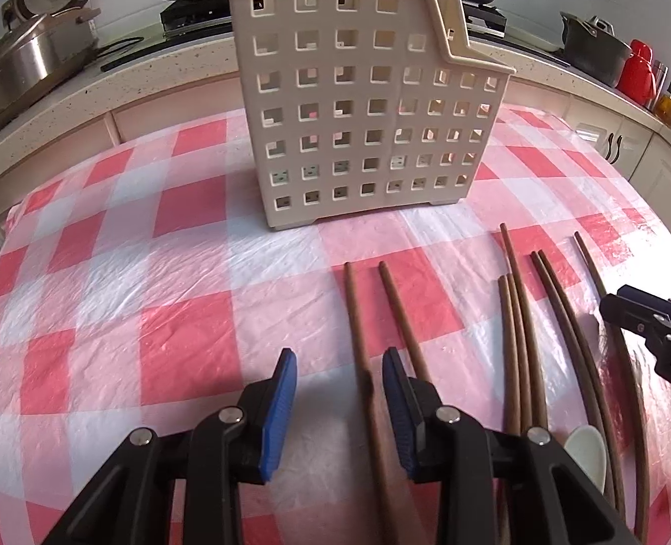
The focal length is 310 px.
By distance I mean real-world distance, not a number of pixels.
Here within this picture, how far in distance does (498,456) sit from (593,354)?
0.14 meters

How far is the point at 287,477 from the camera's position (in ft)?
0.34

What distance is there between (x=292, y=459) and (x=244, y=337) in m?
0.06

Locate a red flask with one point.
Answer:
(638, 71)

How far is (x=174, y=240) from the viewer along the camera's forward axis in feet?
0.61

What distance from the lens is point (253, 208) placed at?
20.2cm

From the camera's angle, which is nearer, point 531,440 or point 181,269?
point 531,440

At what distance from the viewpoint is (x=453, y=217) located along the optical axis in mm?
200

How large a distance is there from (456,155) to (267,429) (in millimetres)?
176

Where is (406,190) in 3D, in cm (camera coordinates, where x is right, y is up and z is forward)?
(4.5, 5.2, 18.6)

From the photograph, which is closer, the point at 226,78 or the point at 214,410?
the point at 214,410

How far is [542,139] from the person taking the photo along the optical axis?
30.8cm

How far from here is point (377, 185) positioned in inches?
6.99

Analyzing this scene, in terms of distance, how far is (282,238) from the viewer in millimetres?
185

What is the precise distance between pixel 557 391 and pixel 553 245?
0.12 meters

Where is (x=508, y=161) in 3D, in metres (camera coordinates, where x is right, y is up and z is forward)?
(0.170, 0.111, 0.257)

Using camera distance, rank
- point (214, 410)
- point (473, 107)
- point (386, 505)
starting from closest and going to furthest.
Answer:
point (386, 505)
point (214, 410)
point (473, 107)

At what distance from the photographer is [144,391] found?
0.12 metres
